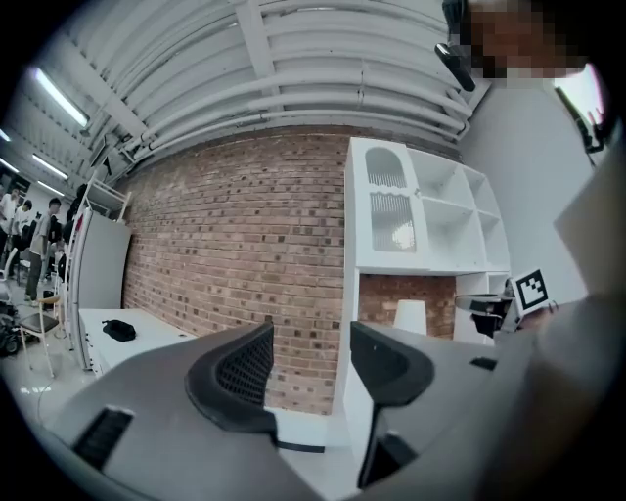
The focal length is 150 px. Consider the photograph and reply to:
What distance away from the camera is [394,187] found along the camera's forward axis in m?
0.56

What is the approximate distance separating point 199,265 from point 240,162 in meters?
0.88

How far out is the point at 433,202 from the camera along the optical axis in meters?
0.56

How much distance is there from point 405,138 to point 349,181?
103.0 cm

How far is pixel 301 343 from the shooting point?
0.75m

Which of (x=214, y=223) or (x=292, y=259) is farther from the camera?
(x=214, y=223)

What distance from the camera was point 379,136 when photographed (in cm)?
105.2

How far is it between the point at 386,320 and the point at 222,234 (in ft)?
3.87

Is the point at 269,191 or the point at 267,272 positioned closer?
the point at 267,272

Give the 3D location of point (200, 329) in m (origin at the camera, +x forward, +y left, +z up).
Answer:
(0.792, 0.765, -0.551)

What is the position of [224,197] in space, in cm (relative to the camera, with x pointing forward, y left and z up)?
(99.7, 66.7, 39.4)

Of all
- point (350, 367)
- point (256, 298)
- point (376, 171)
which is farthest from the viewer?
point (256, 298)

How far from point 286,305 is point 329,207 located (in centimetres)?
64.7

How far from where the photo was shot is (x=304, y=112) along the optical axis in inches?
38.11

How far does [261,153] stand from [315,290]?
1.15 m

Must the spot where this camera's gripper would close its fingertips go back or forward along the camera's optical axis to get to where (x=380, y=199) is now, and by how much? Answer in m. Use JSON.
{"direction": "forward", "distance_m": 0.445}

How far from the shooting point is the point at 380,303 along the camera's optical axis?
765 mm

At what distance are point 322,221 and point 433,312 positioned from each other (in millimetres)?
913

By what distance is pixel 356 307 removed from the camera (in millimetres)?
482

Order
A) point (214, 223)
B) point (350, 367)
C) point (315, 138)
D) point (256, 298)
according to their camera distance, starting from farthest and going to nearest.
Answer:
point (315, 138) > point (214, 223) > point (256, 298) > point (350, 367)

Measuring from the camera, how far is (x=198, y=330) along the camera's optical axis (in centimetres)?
79.0

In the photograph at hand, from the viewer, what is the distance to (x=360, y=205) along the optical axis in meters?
0.55

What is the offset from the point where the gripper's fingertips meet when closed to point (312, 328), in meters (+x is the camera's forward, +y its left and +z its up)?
(0.655, 0.006, -0.391)

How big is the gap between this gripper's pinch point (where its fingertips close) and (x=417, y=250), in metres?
0.55

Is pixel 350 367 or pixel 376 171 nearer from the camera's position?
pixel 350 367

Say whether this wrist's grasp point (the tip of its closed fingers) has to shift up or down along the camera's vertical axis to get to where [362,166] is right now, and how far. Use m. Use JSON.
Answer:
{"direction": "up", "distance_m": 0.421}

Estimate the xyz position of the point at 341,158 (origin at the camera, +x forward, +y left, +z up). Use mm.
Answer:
(1003, -225, 688)
